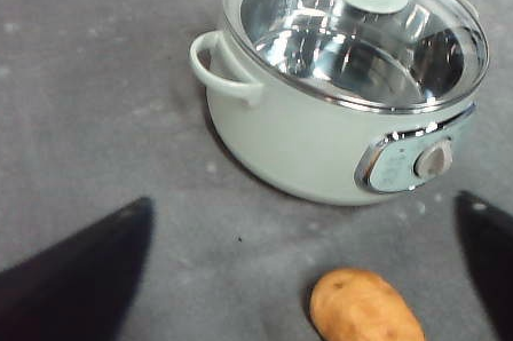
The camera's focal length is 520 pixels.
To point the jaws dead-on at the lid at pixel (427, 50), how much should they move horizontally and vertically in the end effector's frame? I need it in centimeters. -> You'd move 12.6cm to the right and 6.1cm down.
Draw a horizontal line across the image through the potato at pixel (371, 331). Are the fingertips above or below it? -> In the image, the fingertips are above the potato at pixel (371, 331).
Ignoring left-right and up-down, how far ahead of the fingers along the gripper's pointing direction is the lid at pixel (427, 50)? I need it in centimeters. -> 40.4cm along the approach axis.
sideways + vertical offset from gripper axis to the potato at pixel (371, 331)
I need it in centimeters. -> You'd move 4.4cm to the right and 19.0cm down.
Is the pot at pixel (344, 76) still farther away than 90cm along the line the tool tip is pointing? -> no
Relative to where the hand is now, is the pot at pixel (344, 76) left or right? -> Right.
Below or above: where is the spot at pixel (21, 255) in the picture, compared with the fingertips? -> In the picture, the spot at pixel (21, 255) is below the fingertips.
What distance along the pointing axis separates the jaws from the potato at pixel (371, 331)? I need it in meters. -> 0.158m forward.
